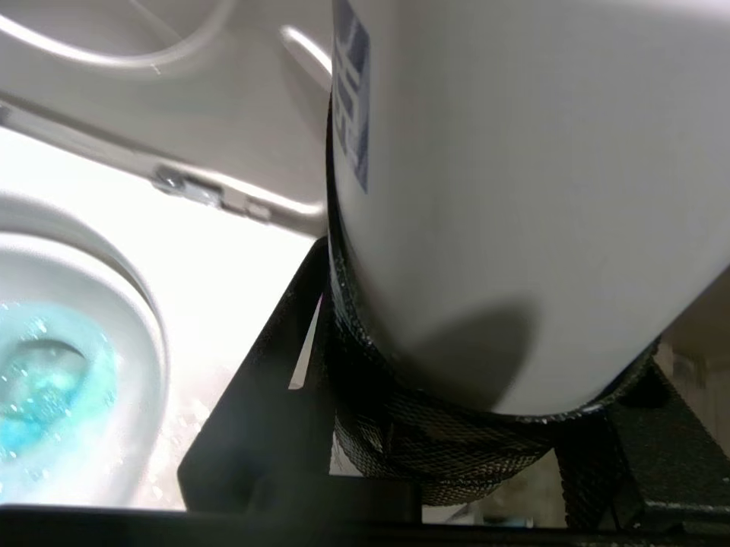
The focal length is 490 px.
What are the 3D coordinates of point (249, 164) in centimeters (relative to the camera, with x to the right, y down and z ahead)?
(-8.7, -8.3, 37.8)

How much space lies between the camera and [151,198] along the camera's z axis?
0.415m

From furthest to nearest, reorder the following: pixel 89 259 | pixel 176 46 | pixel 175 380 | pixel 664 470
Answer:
pixel 89 259 > pixel 175 380 > pixel 176 46 > pixel 664 470

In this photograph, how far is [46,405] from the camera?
19.85 inches

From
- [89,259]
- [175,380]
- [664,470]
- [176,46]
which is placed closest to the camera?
[664,470]

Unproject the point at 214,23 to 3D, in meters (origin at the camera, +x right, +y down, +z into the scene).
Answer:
(-0.081, -0.137, 0.270)

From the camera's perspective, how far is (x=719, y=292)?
34.38 inches

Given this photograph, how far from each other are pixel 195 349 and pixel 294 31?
0.790ft

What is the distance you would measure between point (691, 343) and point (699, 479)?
3.876 feet

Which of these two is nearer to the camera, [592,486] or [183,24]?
[592,486]

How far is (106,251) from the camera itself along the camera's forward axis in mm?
409

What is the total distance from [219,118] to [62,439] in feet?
1.154

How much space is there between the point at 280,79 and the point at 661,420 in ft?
0.935

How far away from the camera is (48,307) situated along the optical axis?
0.494 metres

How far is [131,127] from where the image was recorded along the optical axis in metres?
0.367

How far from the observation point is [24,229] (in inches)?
16.56

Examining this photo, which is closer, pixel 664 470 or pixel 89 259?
pixel 664 470

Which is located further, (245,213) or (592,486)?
(245,213)

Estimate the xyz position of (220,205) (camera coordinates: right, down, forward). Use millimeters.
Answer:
(-122, -58, 424)

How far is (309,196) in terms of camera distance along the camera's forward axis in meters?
0.396

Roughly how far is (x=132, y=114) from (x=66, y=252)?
6.23 inches

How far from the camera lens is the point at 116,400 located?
472 mm

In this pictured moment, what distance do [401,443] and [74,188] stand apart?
401mm
